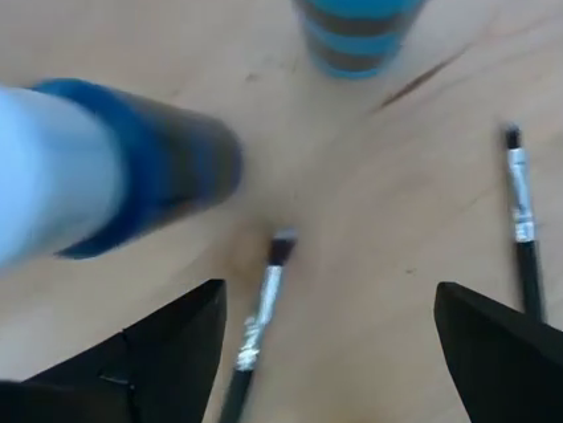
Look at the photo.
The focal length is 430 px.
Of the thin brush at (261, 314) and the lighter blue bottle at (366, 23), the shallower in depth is the lighter blue bottle.
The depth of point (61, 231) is 6 centimetres.
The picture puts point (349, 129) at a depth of 15 centimetres.
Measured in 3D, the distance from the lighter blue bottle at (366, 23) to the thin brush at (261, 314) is 11 centimetres.
